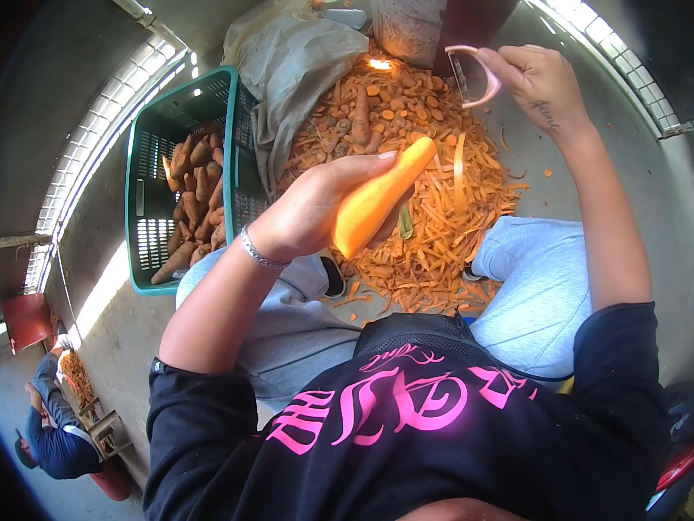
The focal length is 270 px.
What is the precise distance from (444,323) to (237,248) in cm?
28.3

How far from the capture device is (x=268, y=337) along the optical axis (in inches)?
13.05

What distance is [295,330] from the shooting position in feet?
1.156

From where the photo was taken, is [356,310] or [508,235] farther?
[356,310]

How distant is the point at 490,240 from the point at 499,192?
187 mm

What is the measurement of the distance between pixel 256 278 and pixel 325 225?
0.079m

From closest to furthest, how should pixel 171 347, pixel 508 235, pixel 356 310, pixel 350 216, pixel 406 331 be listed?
1. pixel 350 216
2. pixel 171 347
3. pixel 406 331
4. pixel 508 235
5. pixel 356 310

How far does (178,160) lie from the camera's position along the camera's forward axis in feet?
1.956

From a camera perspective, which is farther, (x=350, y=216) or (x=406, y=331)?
(x=406, y=331)

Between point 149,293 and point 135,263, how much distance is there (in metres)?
0.098

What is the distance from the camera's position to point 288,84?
0.499 meters

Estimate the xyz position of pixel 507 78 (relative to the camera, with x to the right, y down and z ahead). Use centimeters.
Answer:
(13.9, -16.6, 16.5)

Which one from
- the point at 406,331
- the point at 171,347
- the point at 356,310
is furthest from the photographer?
the point at 356,310

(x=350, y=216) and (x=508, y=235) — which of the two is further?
(x=508, y=235)

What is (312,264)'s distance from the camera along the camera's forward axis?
0.588 metres

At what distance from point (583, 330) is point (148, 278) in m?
0.858

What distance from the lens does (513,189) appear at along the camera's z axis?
0.662 metres

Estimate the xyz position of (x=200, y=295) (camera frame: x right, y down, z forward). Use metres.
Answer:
(-0.137, 0.032, 0.221)

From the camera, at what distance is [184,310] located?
0.226m

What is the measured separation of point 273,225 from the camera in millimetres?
186

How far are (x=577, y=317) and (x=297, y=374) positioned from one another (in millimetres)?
393

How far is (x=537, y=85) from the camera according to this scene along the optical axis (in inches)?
5.93

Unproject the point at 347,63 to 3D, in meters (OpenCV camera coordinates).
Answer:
(-0.012, -0.508, 0.555)
